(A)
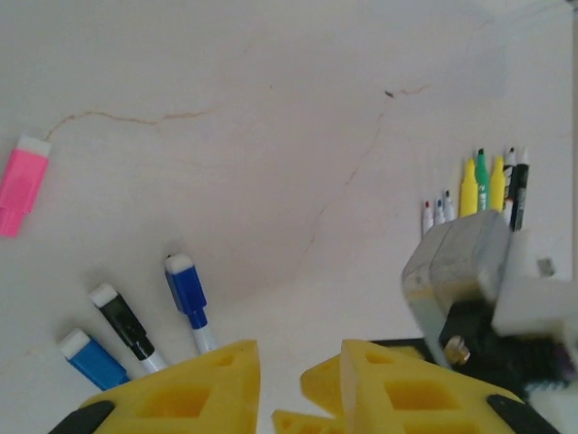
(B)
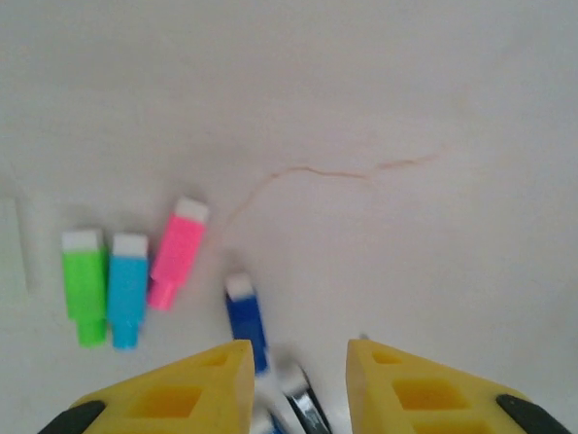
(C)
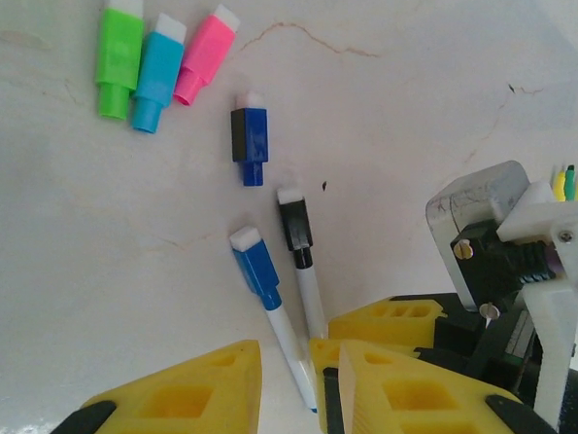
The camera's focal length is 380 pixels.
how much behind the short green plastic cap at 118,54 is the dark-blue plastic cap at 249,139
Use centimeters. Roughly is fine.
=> 3 cm
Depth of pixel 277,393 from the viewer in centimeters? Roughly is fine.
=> 20 cm
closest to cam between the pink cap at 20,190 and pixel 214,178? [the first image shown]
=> the pink cap at 20,190
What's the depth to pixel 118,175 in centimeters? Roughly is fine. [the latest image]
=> 14 cm
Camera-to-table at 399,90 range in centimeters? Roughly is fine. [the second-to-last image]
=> 16 cm
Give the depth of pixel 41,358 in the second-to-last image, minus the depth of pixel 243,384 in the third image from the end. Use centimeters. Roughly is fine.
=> 7 cm
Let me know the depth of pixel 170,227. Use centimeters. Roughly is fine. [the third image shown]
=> 16 cm
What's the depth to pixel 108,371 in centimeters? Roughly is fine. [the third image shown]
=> 15 cm
